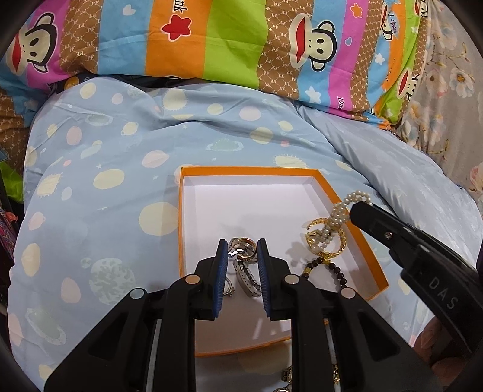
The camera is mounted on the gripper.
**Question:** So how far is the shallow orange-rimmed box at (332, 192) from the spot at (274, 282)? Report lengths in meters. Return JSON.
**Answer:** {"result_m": 0.209}

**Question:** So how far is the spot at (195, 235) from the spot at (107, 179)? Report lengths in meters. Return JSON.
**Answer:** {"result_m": 0.161}

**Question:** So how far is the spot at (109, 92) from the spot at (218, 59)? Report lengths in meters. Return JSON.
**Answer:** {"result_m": 0.264}

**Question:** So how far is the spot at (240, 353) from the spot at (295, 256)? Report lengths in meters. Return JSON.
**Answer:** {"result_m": 0.119}

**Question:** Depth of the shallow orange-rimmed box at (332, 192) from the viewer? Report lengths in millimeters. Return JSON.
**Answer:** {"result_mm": 247}

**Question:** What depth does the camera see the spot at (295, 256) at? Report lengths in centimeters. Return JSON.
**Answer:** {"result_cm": 19.3}

